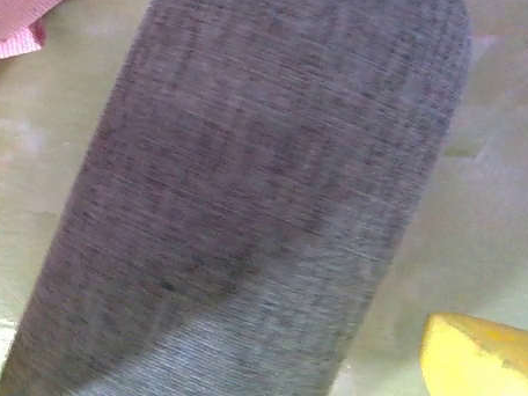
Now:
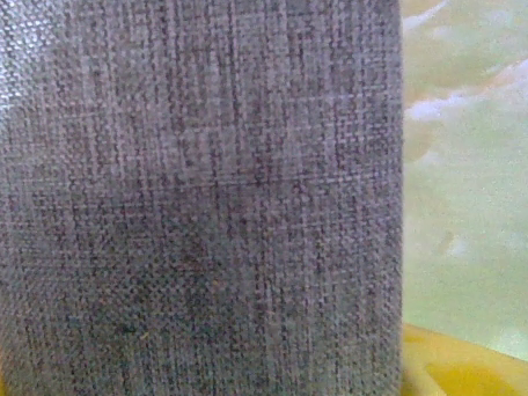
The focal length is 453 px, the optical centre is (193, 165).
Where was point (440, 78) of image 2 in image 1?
out of view
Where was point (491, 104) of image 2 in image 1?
out of view
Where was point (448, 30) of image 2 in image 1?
out of view
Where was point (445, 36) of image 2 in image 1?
out of view
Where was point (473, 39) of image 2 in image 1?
out of view
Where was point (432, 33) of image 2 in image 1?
out of view
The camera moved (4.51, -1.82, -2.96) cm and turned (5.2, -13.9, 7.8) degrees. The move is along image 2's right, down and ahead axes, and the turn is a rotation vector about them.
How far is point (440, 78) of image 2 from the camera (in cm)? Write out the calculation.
Same point in image 1: out of view, so can't triangulate
Depth: about 11.6 cm
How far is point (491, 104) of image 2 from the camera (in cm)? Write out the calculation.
Same point in image 1: out of view, so can't triangulate
Depth: about 11.3 cm
